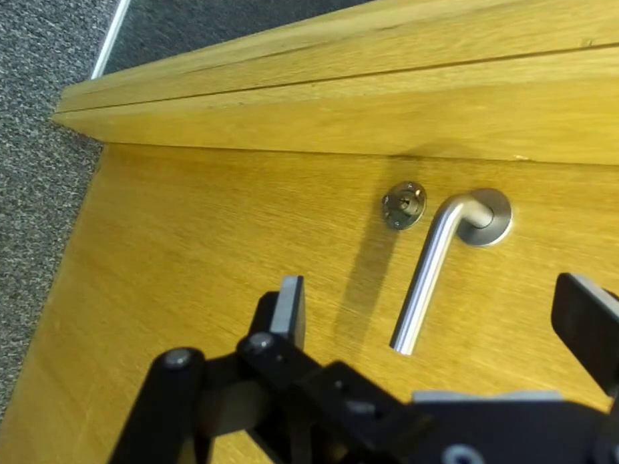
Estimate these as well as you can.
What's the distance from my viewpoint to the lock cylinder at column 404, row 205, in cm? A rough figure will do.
I'd estimate 42cm.
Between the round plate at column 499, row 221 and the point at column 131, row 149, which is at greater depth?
The point at column 131, row 149 sits farther back.
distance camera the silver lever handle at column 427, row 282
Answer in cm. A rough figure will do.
Its depth is about 33cm.
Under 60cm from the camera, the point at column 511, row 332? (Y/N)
Y
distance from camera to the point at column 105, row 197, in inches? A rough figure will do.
About 43in from the camera.
